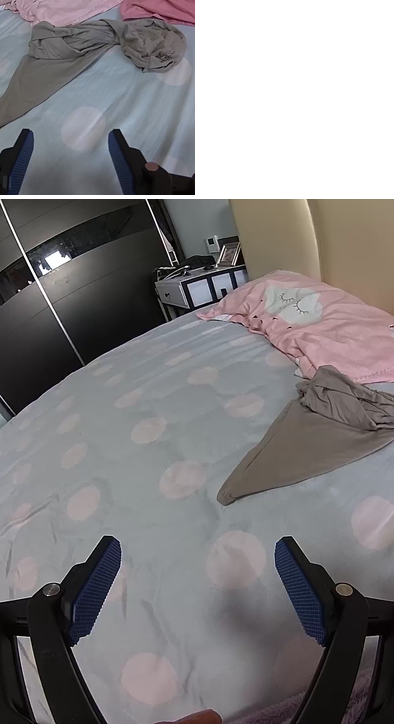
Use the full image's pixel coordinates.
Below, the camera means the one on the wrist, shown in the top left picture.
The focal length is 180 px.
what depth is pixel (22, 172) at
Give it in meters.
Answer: 0.087 m
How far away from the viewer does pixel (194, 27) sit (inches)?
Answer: 12.9 in
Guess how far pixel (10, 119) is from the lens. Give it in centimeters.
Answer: 28.7 cm
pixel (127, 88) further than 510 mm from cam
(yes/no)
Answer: no
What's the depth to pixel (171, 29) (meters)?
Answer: 0.322 m
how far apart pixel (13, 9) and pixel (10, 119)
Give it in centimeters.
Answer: 49.5 cm
